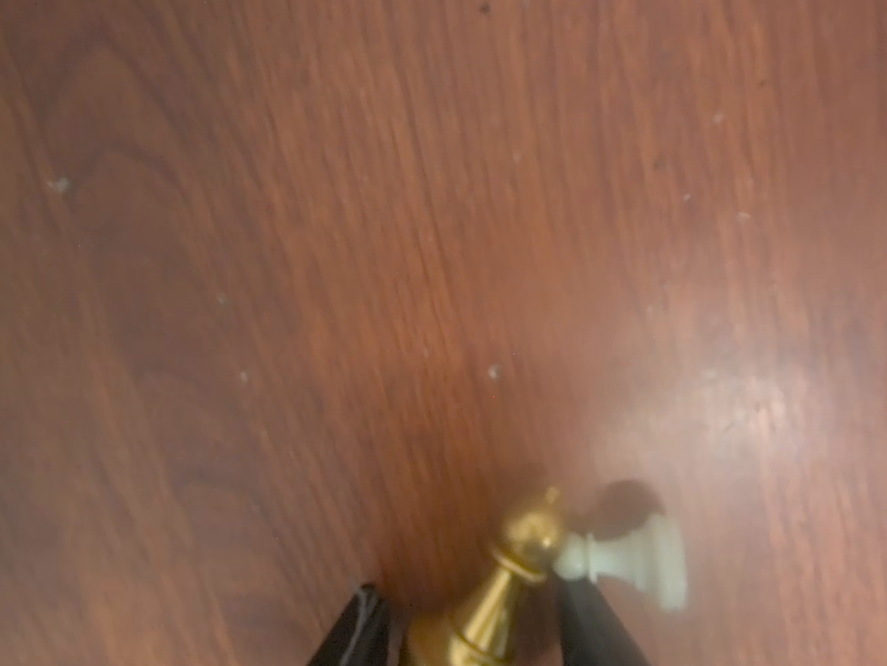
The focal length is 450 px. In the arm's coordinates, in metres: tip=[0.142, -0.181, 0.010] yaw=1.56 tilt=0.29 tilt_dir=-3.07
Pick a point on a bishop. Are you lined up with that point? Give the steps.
Bishop: pixel (484, 636)
Going straight down, the gripper lands at: (480, 588)
Error right in the image ~ 0.001 m
Error up in the image ~ -0.006 m
Image right, in the arm's axes = (cos(yaw), sin(yaw)) = (cos(1.56), sin(1.56)) = (0.011, 1.000)
Image up, in the arm's axes = (-sin(yaw), cos(yaw)) = (-1.000, 0.011)
Move = error right * image right + error up * image up = 0.001 * (0.011, 1.000) + (-0.006) * (-1.000, 0.011) = (0.006, 0.001) m
Goal = tip + move = (0.142, -0.181) + (0.006, 0.001) = (0.148, -0.180) m
Length of the move = sqrt(0.006**2 + 0.001**2) = 0.006 m
Lined up (within 0.02 m)? 0.006 < 0.02, so yes
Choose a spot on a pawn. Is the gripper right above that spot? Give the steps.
Pawn: pixel (624, 563)
Going straight down, the gripper lands at: (480, 588)
Error right in the image ~ 0.032 m
Error up in the image ~ 0.000 m
Image right, in the arm's axes = (cos(yaw), sin(yaw)) = (cos(1.56), sin(1.56)) = (0.011, 1.000)
Image up, in the arm's axes = (-sin(yaw), cos(yaw)) = (-1.000, 0.011)
Move = error right * image right + error up * image up = 0.032 * (0.011, 1.000) + 0.000 * (-1.000, 0.011) = (0.000, 0.032) m
Goal = tip + move = (0.142, -0.181) + (0.000, 0.032) = (0.142, -0.149) m
Length of the move = sqrt(0.000**2 + 0.032**2) = 0.032 m
Lined up (within 0.02 m)? 0.032 >= 0.02, so no
